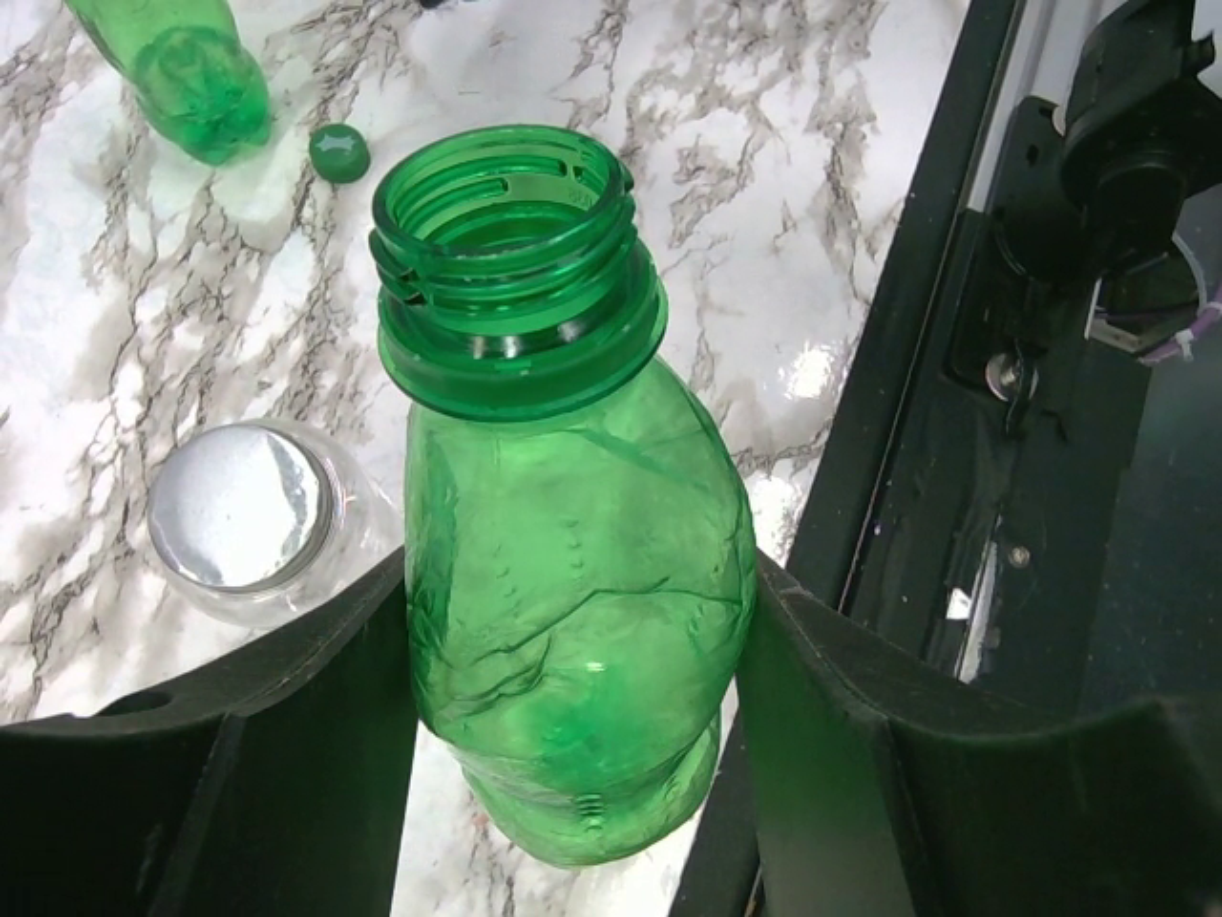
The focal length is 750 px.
The distance from the camera to the green bottle at 583,543 is 3.9 inches.
The depth of the green cap at 337,144 is 15.3 inches.
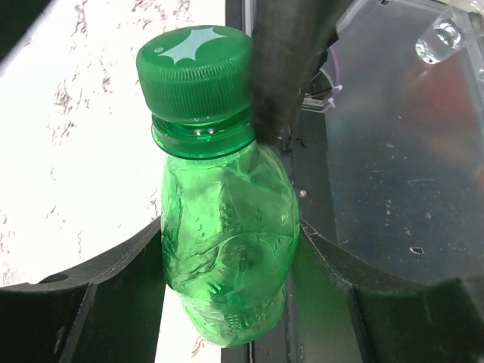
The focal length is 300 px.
The distance from the camera to the green bottle is 3.6 inches.
The depth of the green cap is 2.4 inches.
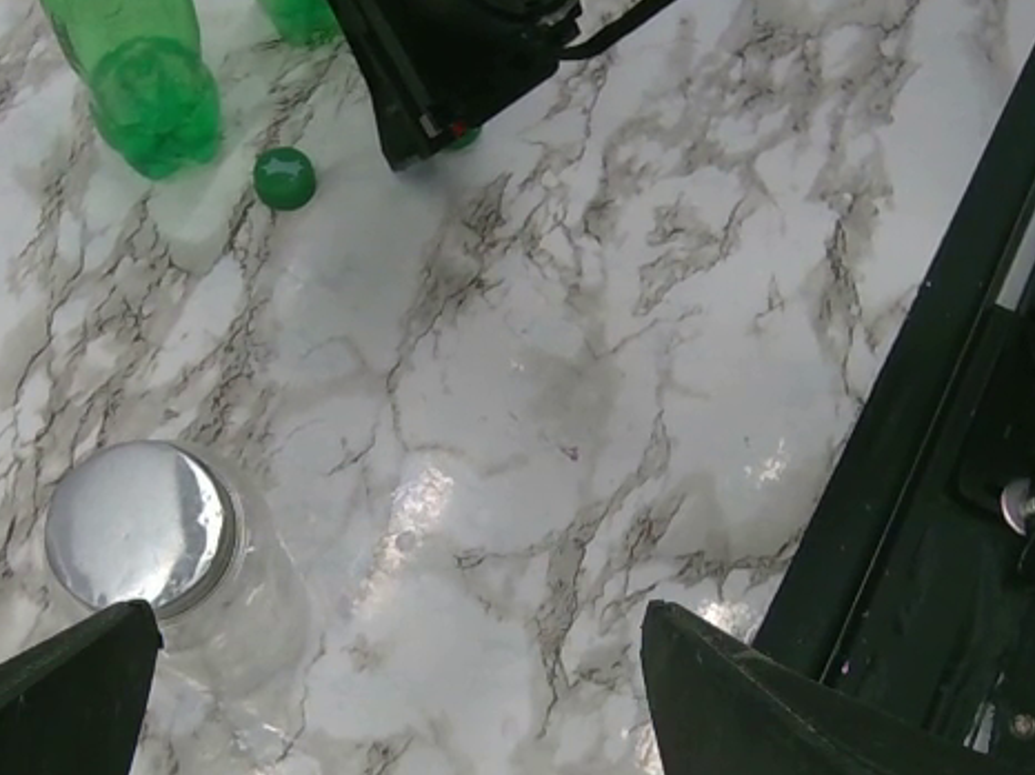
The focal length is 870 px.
The distance from the camera to the small green disc at 285,183 is 16.5 inches.
The depth of the green bottle at 127,27 is 13.7 inches.
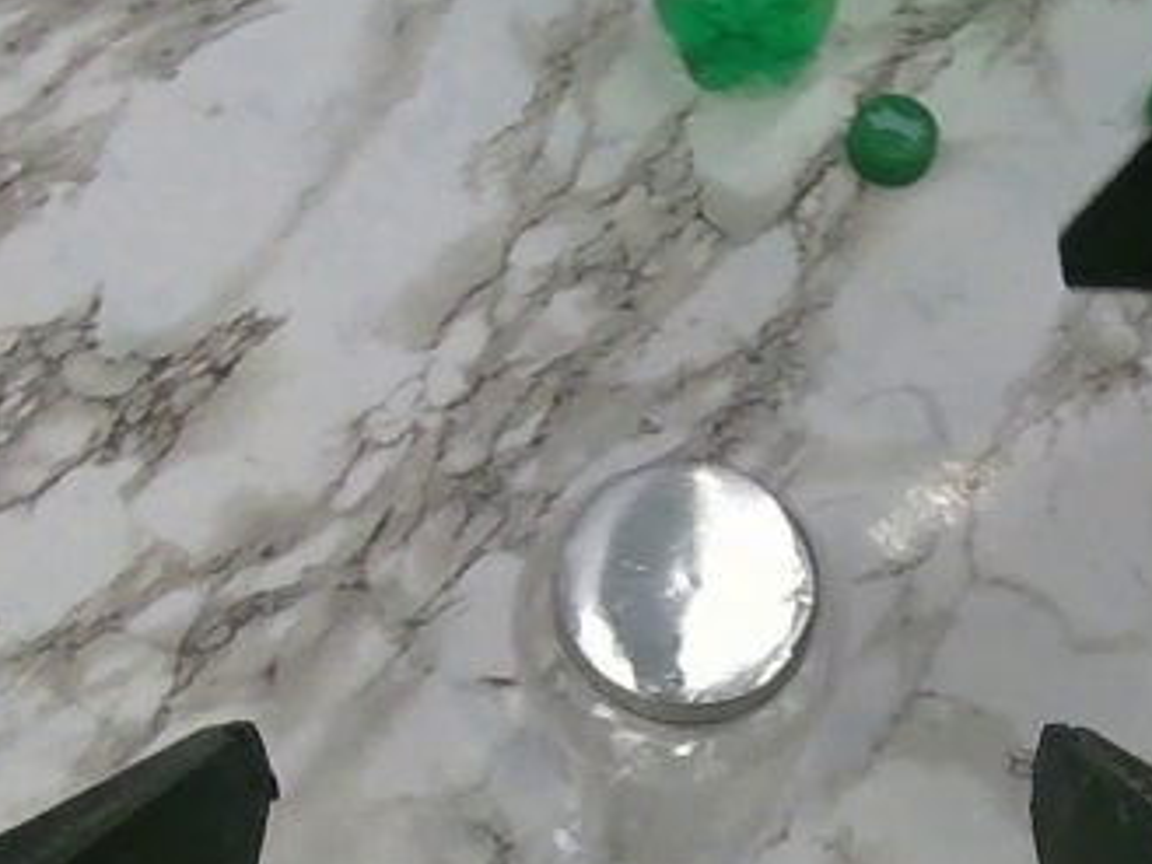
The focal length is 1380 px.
The distance from the camera to the small green disc at 891,138 is 17.6 inches.
